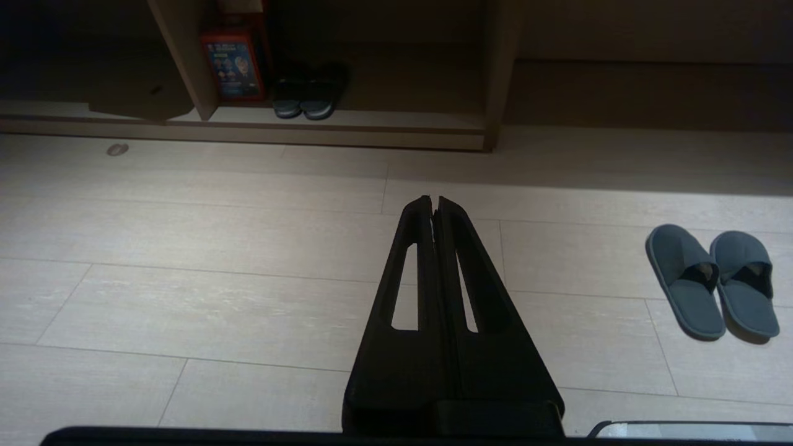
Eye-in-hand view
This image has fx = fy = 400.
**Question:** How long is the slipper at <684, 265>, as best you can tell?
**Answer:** 25.8 cm.

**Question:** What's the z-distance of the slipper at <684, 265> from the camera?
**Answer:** 81.7 cm.

